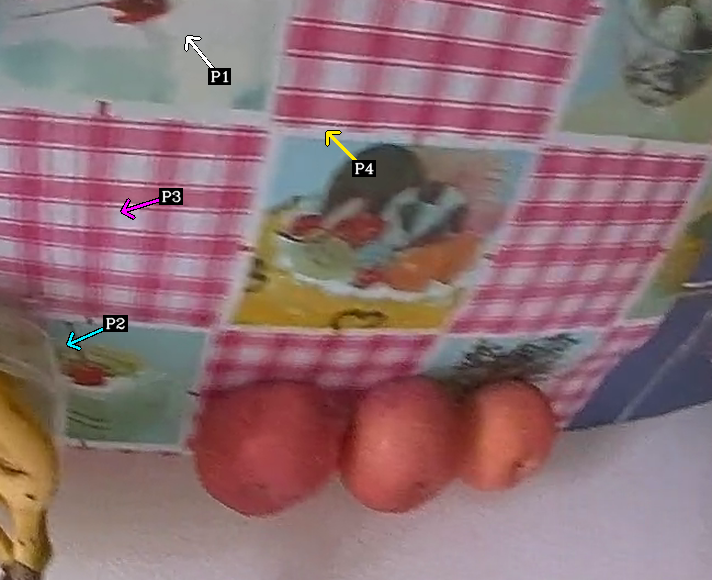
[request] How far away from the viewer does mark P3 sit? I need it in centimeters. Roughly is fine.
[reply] 26 centimeters
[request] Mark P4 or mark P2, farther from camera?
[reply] mark P2
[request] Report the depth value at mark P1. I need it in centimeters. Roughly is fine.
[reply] 21 centimeters
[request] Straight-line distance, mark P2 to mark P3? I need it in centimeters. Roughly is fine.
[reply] 11 centimeters
